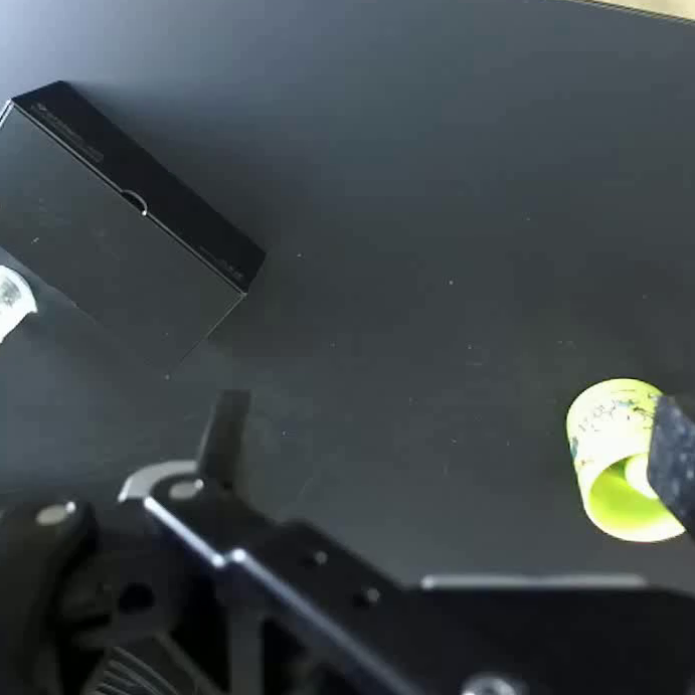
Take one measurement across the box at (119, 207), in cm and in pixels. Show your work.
True span ≈ 12.0 cm
Opposite edges: (56, 288), (156, 161)
Apparent span = sqrt((156 - 56)^2 + (288 - 161)^2) = 162 px
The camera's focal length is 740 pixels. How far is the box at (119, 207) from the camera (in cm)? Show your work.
Distance = focal length * true span / apparent span = 740 * 12.0 / 162 = 54.8 cm
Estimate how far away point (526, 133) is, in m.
0.52
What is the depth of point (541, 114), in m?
0.51
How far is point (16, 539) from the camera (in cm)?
10.2
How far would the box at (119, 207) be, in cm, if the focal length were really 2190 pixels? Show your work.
Distance = focal length * true span / apparent span = 2190 * 12.0 / 162 = 162.2 cm
